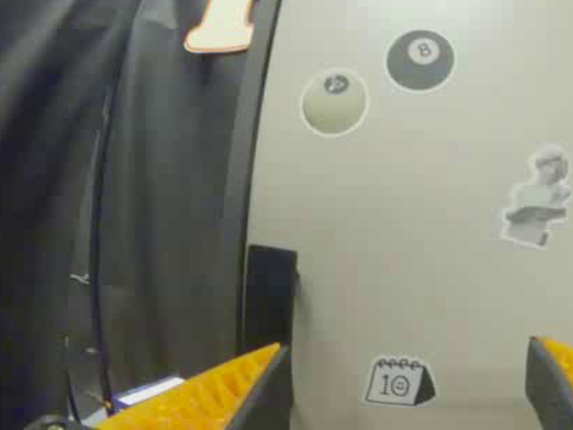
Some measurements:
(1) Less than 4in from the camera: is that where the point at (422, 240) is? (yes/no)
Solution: No
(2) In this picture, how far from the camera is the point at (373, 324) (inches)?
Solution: The camera is 9.1in from the point at (373, 324).
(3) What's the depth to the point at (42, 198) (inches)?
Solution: It's roughly 34.7in from the lens.
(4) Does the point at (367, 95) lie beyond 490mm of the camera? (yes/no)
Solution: No
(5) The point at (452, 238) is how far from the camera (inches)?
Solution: I'd estimate 8.5in.
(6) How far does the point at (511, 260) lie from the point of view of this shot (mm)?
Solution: About 203mm.
